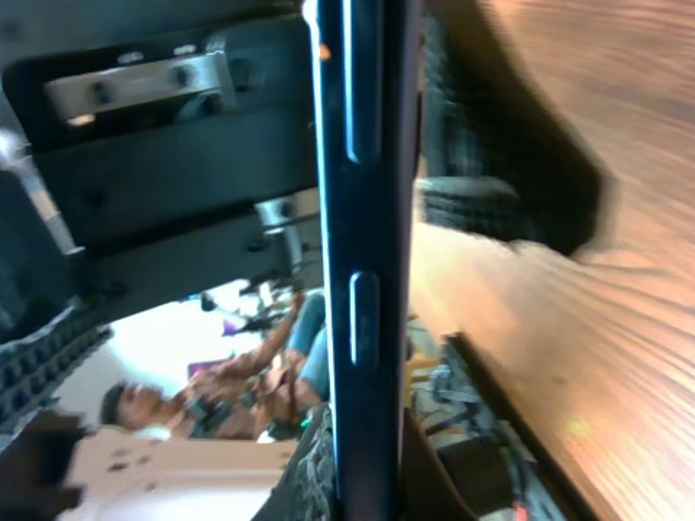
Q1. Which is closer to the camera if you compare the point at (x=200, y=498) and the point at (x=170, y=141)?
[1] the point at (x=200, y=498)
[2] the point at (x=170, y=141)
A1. 2

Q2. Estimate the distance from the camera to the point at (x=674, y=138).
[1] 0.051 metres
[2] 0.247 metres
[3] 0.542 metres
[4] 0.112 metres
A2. 2

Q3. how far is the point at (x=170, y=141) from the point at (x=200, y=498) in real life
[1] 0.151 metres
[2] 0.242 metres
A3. 2

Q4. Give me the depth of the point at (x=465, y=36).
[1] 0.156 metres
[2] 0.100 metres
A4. 2

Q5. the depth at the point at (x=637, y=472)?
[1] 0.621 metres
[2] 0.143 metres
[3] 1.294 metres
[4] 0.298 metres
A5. 4

